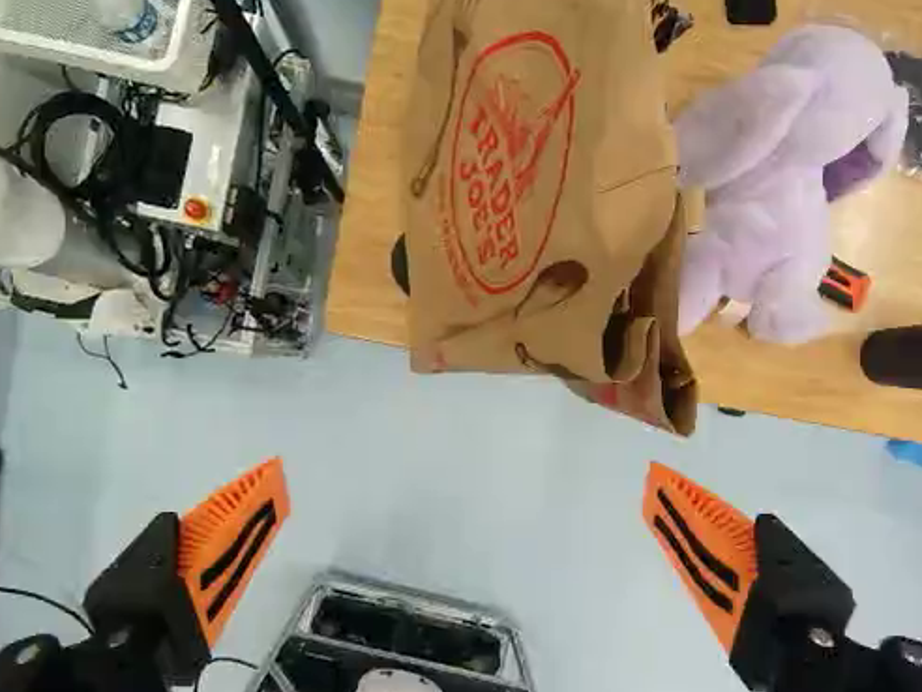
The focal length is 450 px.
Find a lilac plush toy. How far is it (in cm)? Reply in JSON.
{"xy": [756, 248], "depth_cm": 42.7}
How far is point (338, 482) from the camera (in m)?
1.236
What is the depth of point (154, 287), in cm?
75.7
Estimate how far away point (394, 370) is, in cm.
122.9
